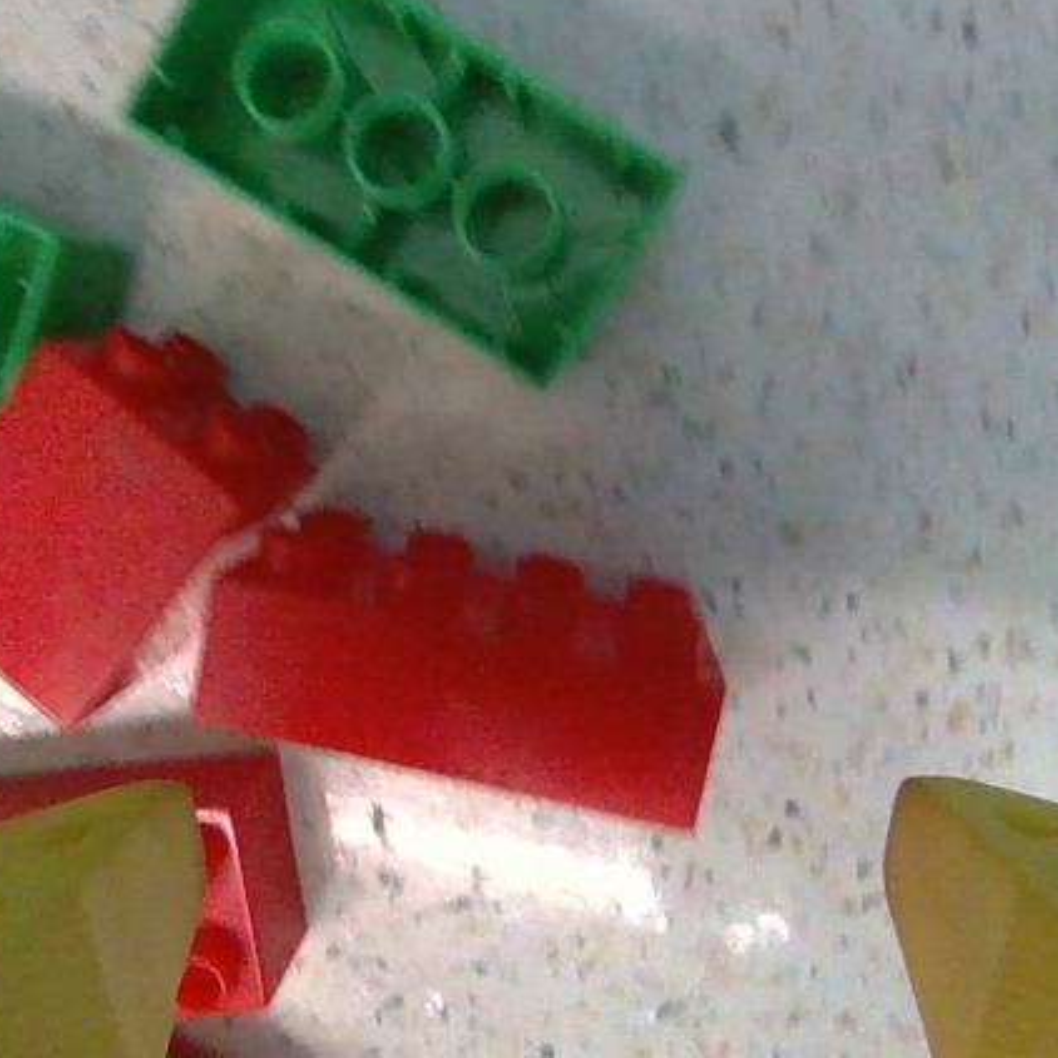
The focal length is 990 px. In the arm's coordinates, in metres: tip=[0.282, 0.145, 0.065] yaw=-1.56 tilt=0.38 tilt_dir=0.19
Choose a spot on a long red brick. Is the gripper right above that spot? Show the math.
Long red brick: at (462, 668)
Where the gripper would land: (556, 737)
Error right in the picture ≈ -0.012 m
Error up in the picture ≈ 0.009 m
Picture right, in the arm's axes = (cos(yaw), sin(yaw)) = (cos(-1.56), sin(-1.56)) = (0.011, -1.000)
Picture up, in the arm's axes = (-sin(yaw), cos(yaw)) = (1.000, 0.011)
Move = error right × picture right + error up × picture up = -0.012 × (0.011, -1.000) + 0.009 × (1.000, 0.011) = (0.009, 0.012) m
New position = tip + move = (0.282, 0.145) + (0.009, 0.012) = (0.291, 0.157) m
Length of the move = √(0.009² + 0.012²) = 0.015 m
Lined up (within 0.02 m)? 0.015 < 0.02, so yes
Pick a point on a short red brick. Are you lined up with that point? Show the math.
Short red brick: at (86, 517)
Where the gripper would land: (556, 737)
Error right in the picture ≈ -0.057 m
Error up in the picture ≈ 0.028 m
Picture right, in the arm's axes = (cos(yaw), sin(yaw)) = (cos(-1.56), sin(-1.56)) = (0.011, -1.000)
Picture up, in the arm's axes = (-sin(yaw), cos(yaw)) = (1.000, 0.011)
Move = error right × picture right + error up × picture up = -0.057 × (0.011, -1.000) + 0.028 × (1.000, 0.011) = (0.027, 0.057) m
New position = tip + move = (0.282, 0.145) + (0.027, 0.057) = (0.309, 0.202) m
Length of the move = √(0.027² + 0.057²) = 0.063 m
Lined up (within 0.02 m)? 0.063 ≥ 0.02, so no
